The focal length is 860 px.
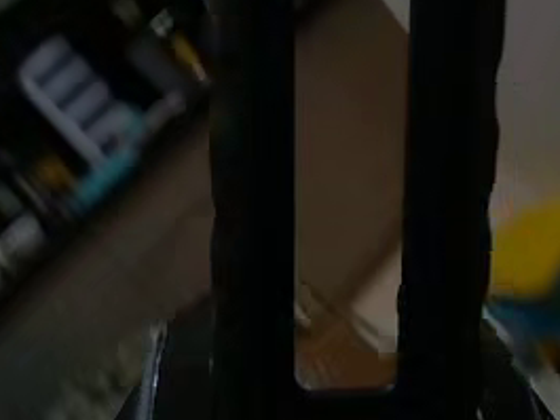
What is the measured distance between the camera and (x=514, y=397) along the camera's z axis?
0.082 m

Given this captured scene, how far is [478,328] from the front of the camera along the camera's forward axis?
0.078m

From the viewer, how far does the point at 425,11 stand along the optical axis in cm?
7.1

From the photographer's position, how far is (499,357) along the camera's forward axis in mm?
89

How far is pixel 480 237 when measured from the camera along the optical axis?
0.074 metres
